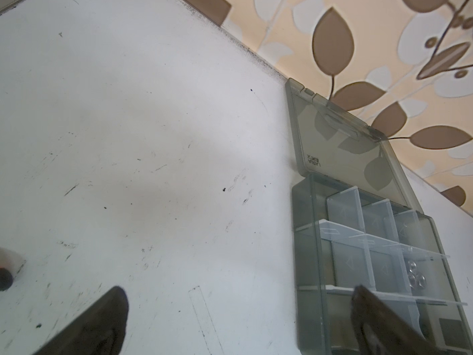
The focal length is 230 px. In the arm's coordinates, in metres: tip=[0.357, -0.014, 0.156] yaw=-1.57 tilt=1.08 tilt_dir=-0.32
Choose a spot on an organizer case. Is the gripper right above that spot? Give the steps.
Organizer case: at (312, 266)
Going straight down, the gripper lands at: (160, 304)
Gap right in the picture ~ 0.154 m
Gap up in the picture ~ 0.036 m
Picture right, in the arm's axes = (cos(yaw), sin(yaw)) = (cos(-1.57), sin(-1.57)) = (0.001, -1.000)
Picture up, in the arm's axes = (-sin(yaw), cos(yaw)) = (1.000, 0.001)
Move = gap right * picture right + gap up * picture up = 0.154 * (0.001, -1.000) + 0.036 * (1.000, 0.001) = (0.036, -0.154) m
Target = tip + move = (0.357, -0.014) + (0.036, -0.154) = (0.393, -0.168) m
Length of the move = sqrt(0.036**2 + (-0.154)**2) = 0.158 m
Lined up (within 0.02 m)? 0.158 >= 0.02, so no
